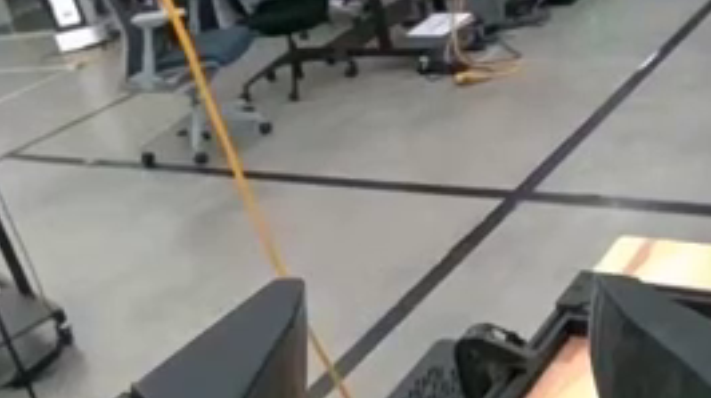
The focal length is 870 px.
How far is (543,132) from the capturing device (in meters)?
3.417

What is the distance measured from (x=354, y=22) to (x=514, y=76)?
1.293 metres

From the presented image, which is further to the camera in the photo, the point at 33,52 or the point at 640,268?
the point at 33,52

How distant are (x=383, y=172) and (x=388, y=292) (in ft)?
3.045

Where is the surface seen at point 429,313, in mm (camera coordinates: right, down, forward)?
(208, 323, 2467)

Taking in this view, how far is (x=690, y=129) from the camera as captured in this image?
3.092 m

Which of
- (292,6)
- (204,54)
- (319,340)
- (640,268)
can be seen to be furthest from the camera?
(292,6)

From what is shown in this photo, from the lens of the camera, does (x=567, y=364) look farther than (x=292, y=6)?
No

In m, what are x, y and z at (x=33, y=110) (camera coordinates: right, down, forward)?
(-2.014, -0.555, 5.393)

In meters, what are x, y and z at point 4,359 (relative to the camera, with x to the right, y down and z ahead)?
(-1.024, 0.465, 2.543)

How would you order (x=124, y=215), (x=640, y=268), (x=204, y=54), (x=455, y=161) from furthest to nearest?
(x=204, y=54) > (x=124, y=215) > (x=455, y=161) > (x=640, y=268)

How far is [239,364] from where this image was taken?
8.1 centimetres

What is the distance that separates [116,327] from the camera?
283.0 cm

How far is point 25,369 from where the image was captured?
252.3 cm

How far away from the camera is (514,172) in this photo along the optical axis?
3.163 metres

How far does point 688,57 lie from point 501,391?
3.353 m

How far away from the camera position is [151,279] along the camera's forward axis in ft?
10.189

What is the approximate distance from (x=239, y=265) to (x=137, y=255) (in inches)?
19.97

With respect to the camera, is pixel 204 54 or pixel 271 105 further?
pixel 271 105

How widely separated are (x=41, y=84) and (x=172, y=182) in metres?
2.341

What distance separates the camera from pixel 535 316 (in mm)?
2339

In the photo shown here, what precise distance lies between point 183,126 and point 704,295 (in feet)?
13.039

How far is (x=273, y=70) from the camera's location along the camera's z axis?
187.90 inches
